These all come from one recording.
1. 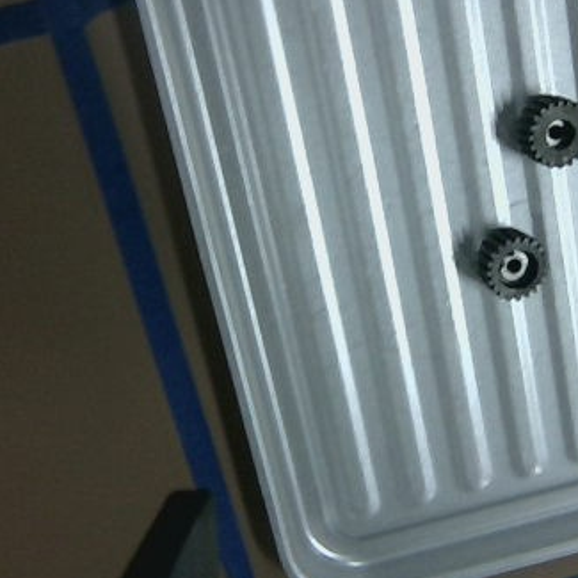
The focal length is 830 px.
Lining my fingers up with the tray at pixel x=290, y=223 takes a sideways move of 4.7 cm left.
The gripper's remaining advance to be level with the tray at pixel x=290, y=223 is 10.6 cm.
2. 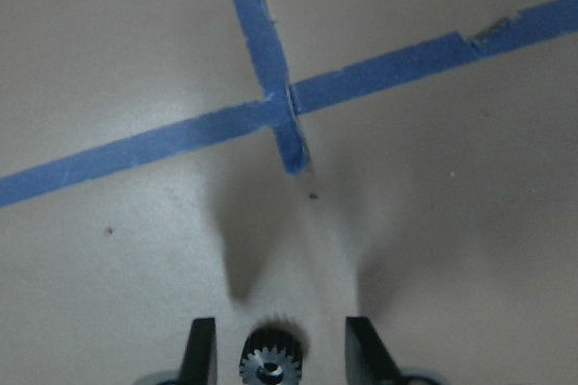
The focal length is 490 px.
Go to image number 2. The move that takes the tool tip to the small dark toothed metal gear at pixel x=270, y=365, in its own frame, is 0.2 cm left, 1.2 cm down and 1.0 cm forward.
